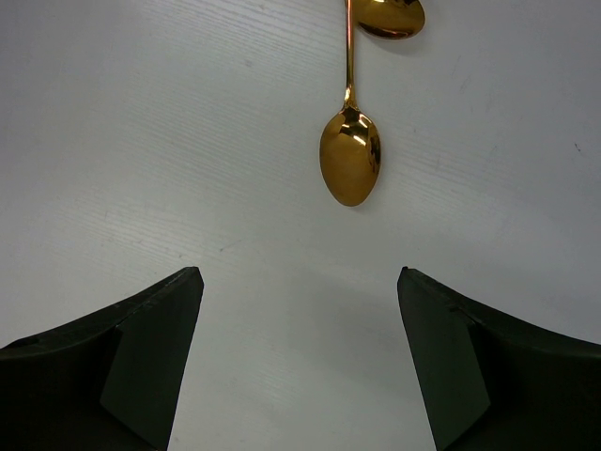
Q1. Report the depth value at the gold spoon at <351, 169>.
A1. ~24.7 cm

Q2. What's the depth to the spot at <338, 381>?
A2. ~30.9 cm

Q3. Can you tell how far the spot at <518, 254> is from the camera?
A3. ~26.7 cm

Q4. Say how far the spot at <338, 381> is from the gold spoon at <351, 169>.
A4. ~17.9 cm

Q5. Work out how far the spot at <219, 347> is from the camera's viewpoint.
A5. ~31.7 cm

